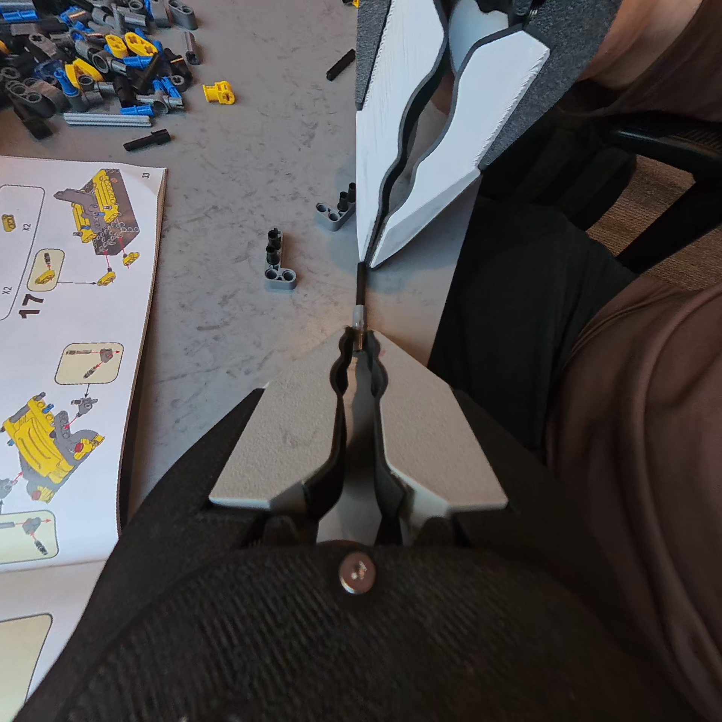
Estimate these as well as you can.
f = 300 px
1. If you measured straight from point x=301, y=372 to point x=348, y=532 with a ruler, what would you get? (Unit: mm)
approx. 77 millimeters
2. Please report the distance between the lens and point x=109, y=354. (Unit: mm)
approx. 128 millimeters
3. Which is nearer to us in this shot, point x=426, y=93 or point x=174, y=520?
point x=174, y=520
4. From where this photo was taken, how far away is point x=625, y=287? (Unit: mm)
approx. 303 millimeters
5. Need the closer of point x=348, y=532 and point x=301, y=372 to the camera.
point x=301, y=372
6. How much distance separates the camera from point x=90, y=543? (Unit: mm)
approx. 110 millimeters
